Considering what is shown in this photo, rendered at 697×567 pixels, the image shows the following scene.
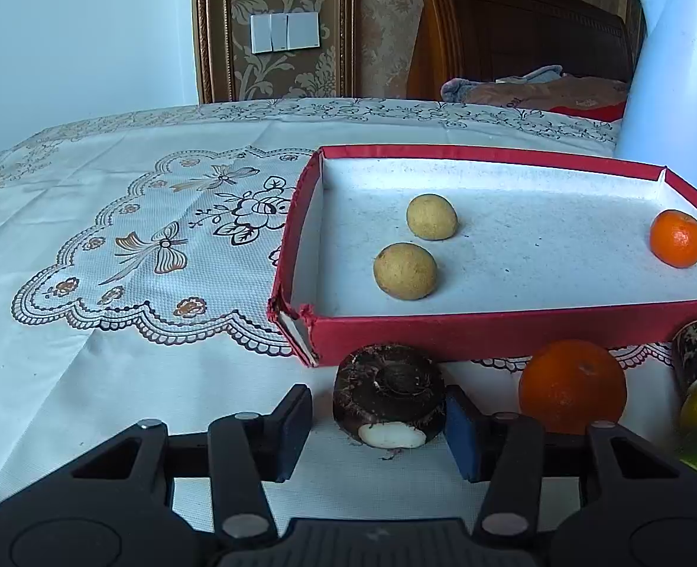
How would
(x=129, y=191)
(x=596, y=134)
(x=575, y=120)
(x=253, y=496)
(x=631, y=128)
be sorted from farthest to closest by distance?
(x=575, y=120)
(x=596, y=134)
(x=631, y=128)
(x=129, y=191)
(x=253, y=496)

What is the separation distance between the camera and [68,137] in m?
0.56

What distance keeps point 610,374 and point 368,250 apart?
0.16 metres

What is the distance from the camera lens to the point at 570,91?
119.9 centimetres

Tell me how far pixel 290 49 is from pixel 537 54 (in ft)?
3.21

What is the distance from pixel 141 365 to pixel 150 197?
0.20 metres

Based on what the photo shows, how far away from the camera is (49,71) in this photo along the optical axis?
689 mm

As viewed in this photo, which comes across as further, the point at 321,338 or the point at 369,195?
the point at 369,195

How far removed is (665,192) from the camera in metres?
0.32

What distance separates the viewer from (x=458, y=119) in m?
0.53

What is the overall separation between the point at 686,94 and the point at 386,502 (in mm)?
456

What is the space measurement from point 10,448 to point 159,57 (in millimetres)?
876

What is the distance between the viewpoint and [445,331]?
168 mm

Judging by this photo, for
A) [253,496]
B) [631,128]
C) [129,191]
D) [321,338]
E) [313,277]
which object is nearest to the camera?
[253,496]

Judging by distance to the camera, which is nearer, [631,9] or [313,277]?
[313,277]

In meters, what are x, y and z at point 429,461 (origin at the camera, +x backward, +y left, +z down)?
(-0.147, -0.028, 0.063)

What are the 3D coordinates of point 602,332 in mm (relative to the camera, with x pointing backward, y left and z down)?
(-178, -116, 22)

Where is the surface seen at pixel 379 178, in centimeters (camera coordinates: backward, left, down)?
(-32.8, -2.3, -7.9)

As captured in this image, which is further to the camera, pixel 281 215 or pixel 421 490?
pixel 281 215

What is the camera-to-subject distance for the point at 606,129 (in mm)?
557

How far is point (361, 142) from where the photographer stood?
0.44 meters

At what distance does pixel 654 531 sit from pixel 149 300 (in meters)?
0.24

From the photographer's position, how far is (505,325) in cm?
16.8
